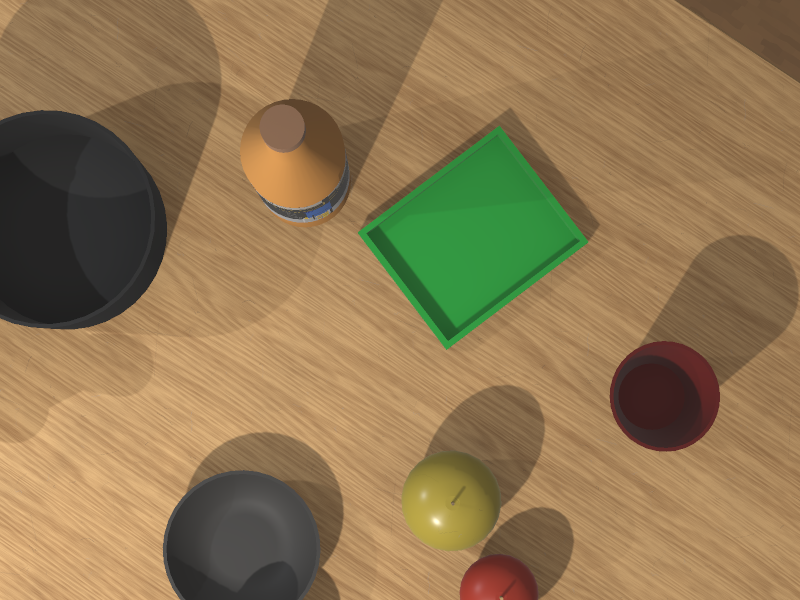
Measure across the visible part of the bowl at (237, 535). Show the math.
True size ≈ 12.4 cm
Opposite edges: (164, 535), (318, 535)
Size in pixels = 318 − 164 = 154 px
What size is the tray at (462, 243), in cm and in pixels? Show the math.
True size ≈ 14.6 cm
Opposite edges: (402, 290), (543, 183)
Size in pixels = √((543 − 402)² + (290 − 183)²) = 177 px
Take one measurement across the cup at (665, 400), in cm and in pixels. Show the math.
True size ≈ 8.6 cm
Opposite edges: (665, 341), (665, 451)
Size in pixels = 451 − 341 = 110 px
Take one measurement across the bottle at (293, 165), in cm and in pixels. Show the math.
True size ≈ 7.4 cm
Opposite edges: (256, 190), (340, 134)
Size in pixels = √((340 − 256)² + (190 − 134)²) = 101 px
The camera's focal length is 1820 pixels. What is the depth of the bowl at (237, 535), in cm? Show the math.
Depth = focal length × true size / size in pixels = 1820 × 12.4 / 154 = 146.5 cm
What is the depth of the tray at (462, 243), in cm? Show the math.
Depth = focal length × true size / size in pixels = 1820 × 14.6 / 177 = 150.1 cm
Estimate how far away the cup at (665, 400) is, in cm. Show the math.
Depth = focal length × true size / size in pixels = 1820 × 8.6 / 110 = 142.3 cm
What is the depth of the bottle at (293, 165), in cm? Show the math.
Depth = focal length × true size / size in pixels = 1820 × 7.4 / 101 = 133.3 cm
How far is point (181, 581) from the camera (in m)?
1.468
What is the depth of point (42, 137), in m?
1.506
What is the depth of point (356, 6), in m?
1.518
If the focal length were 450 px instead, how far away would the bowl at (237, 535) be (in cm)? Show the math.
Depth = focal length × true size / size in pixels = 450 × 12.4 / 154 = 36.2 cm
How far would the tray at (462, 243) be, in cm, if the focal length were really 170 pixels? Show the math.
Depth = focal length × true size / size in pixels = 170 × 14.6 / 177 = 14.0 cm
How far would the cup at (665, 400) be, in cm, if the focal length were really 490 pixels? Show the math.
Depth = focal length × true size / size in pixels = 490 × 8.6 / 110 = 38.3 cm
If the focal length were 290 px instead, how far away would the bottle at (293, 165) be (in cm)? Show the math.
Depth = focal length × true size / size in pixels = 290 × 7.4 / 101 = 21.2 cm
